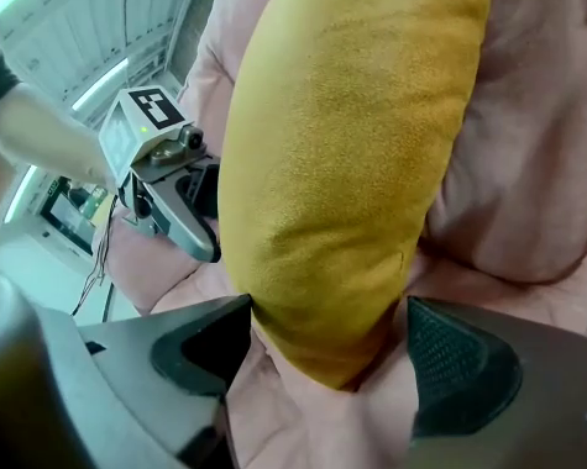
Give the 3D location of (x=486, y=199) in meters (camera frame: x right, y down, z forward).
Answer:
(0.122, -0.019, 0.080)

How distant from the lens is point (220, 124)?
25.2 cm

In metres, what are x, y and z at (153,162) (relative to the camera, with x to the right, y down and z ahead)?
(-0.147, -0.069, 0.166)

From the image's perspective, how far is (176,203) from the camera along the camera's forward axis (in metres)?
0.166

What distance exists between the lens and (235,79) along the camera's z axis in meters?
0.230

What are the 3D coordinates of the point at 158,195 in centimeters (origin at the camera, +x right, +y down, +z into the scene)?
(-12.9, -3.3, 16.0)

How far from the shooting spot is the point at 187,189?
19.3 cm

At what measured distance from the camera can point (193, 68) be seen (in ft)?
0.786

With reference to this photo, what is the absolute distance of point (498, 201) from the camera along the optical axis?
0.074 metres

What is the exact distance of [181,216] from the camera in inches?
6.40

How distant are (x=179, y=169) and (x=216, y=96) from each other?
0.511ft

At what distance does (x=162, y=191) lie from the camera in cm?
16.3

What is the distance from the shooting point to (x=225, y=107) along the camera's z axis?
9.73 inches
